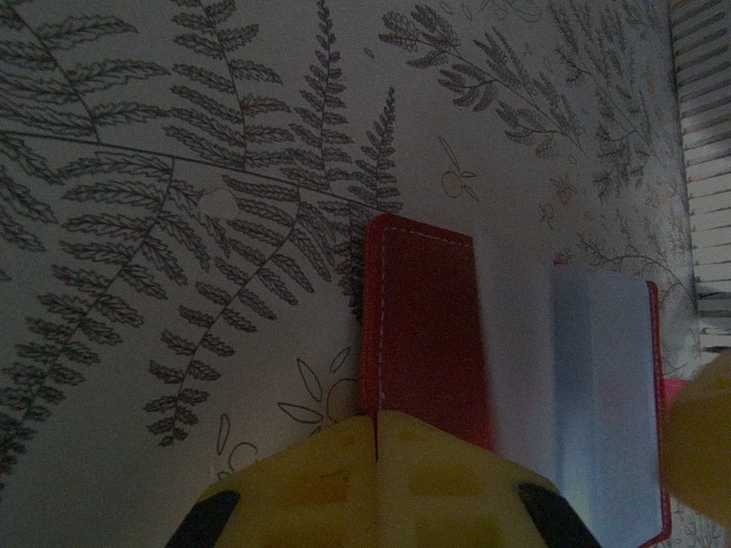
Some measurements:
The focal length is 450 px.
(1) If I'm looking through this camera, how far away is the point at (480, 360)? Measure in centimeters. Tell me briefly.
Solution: Depth: 11.6 centimetres.
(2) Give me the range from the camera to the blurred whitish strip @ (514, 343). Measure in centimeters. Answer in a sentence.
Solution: The camera is 12.7 centimetres from the blurred whitish strip @ (514, 343).
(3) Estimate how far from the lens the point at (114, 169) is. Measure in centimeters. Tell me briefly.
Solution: Roughly 7.2 centimetres.
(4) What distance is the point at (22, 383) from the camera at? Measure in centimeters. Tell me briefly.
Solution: Looks like 6.2 centimetres.
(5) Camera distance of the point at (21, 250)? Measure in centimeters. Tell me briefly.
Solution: Somewhere near 6.3 centimetres.
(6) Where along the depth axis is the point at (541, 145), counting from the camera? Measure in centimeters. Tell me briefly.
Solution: 15.9 centimetres.
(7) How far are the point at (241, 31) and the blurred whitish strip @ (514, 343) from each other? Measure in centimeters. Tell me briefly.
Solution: Around 10.3 centimetres, point to point.
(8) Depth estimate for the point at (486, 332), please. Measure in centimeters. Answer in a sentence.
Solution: The point at (486, 332) sits about 11.9 centimetres away.
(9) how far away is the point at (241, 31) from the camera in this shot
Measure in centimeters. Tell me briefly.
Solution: About 8.9 centimetres from the camera.
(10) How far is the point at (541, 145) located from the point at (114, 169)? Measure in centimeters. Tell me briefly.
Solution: Approximately 13.8 centimetres.
